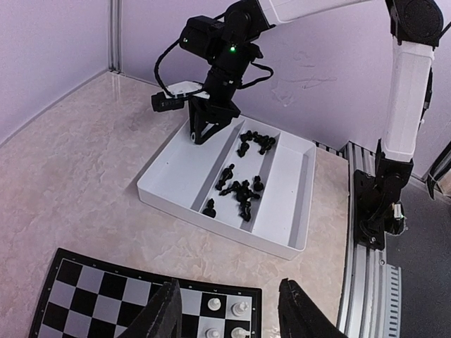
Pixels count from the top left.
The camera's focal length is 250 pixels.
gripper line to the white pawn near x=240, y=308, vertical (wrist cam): down 185 mm
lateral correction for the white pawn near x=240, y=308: right
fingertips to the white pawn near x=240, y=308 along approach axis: 108 mm
